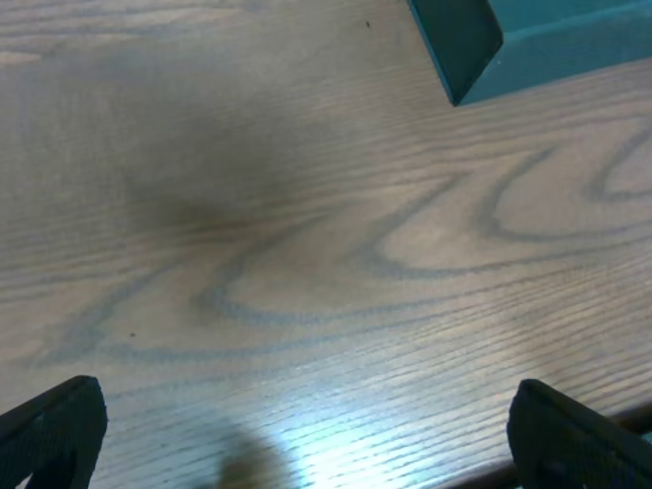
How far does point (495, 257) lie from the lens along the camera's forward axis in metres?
0.332

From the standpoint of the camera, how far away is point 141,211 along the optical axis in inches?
12.05

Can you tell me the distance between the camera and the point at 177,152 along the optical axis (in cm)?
31.9

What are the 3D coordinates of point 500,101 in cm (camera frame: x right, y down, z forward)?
(14.0, -11.6, 36.2)

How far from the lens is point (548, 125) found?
1.190ft

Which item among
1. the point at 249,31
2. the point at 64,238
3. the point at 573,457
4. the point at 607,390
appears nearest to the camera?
the point at 573,457

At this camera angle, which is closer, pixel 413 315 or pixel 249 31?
pixel 413 315

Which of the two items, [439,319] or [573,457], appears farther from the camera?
[439,319]

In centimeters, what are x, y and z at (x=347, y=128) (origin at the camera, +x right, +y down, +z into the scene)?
(1.6, -8.9, 34.0)

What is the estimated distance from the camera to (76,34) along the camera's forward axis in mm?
330

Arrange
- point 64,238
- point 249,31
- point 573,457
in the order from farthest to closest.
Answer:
point 249,31
point 64,238
point 573,457

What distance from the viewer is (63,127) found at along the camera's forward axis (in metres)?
0.312

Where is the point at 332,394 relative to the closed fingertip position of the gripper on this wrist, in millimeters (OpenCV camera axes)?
(10, 67, 201)

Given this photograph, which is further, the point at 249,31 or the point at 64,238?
the point at 249,31

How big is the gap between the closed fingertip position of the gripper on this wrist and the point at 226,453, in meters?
0.218

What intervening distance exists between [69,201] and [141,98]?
9.3 centimetres

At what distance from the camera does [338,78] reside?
0.349m

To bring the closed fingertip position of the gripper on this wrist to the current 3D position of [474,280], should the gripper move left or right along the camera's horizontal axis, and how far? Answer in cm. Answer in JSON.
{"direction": "right", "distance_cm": 11.4}

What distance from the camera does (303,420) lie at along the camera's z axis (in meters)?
0.290

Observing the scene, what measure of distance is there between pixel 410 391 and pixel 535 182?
0.188 metres

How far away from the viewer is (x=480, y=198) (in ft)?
1.119

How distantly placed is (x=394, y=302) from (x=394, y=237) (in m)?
0.047

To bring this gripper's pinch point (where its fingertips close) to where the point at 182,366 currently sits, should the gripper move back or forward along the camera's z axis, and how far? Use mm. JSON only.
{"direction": "forward", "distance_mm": 192}

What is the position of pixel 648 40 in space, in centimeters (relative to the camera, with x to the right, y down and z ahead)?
(25.2, -16.0, 35.6)

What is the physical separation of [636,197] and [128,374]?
40.1 centimetres

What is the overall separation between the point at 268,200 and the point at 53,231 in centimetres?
15.1

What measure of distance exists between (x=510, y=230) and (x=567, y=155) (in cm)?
8.3
